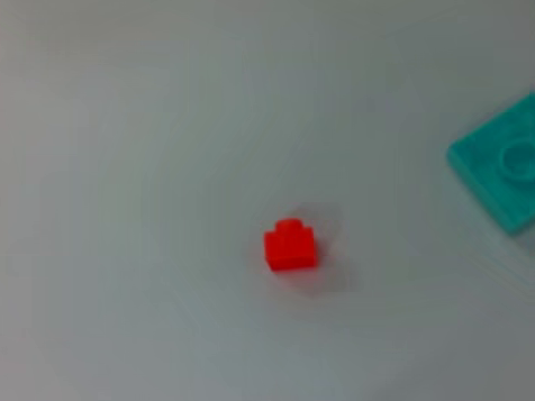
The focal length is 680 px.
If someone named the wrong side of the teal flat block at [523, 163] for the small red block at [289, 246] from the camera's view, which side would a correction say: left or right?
left

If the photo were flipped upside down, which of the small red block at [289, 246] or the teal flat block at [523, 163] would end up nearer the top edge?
the small red block

